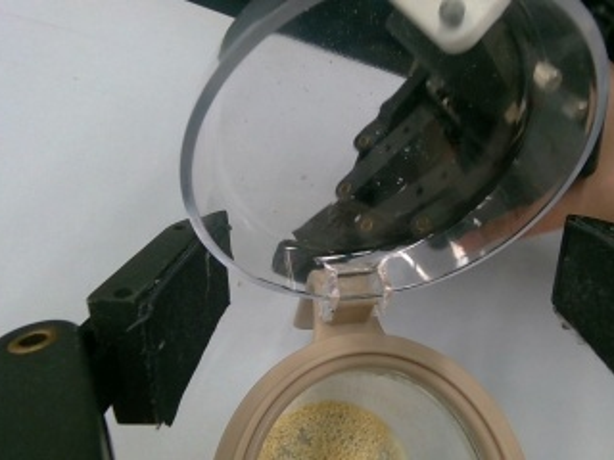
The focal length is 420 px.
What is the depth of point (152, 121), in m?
0.268
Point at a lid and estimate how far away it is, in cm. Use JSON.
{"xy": [330, 184], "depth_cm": 9.9}
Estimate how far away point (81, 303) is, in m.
0.200
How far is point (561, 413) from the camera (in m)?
0.214
